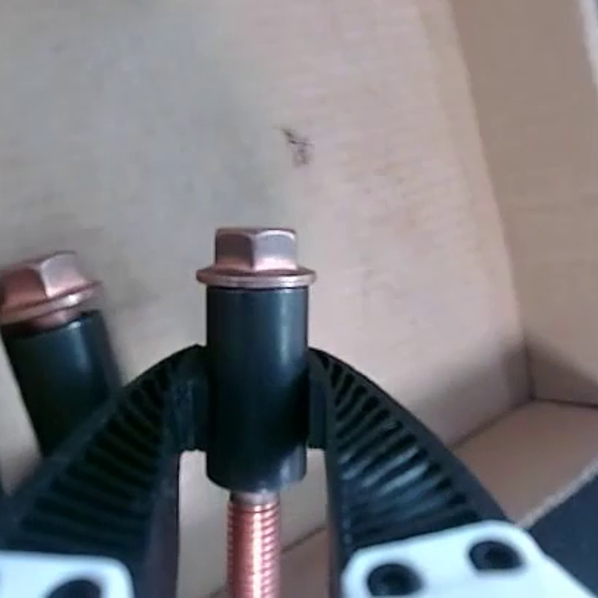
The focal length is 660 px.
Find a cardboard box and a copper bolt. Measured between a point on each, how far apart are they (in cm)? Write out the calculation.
Cardboard box: at (374, 74), depth ~ 19.4 cm
Copper bolt: at (46, 290), depth ~ 12.6 cm
Offset across the image ~ 9.1 cm
Depth offset = 19.4 - 12.6 = 6.8 cm
Straight-line distance = sqrt(offset across the image**2 + depth offset**2) = sqrt(9.1**2 + 6.8**2) = 11.4 cm
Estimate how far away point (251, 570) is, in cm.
11.9
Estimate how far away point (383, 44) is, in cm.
19.6
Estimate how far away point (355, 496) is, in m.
0.09
